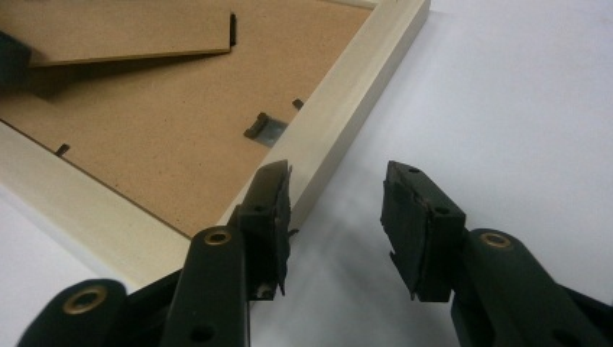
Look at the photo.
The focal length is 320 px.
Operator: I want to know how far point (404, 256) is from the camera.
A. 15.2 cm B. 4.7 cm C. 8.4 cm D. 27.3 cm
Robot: C
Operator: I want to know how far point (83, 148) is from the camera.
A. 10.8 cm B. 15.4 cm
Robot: B
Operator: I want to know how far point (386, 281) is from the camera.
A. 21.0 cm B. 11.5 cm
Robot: B
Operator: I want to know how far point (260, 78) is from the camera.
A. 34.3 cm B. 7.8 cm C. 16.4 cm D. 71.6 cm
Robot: C
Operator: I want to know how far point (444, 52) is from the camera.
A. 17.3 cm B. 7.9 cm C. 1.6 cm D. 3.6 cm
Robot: A
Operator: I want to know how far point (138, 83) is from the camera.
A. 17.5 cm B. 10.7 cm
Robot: A
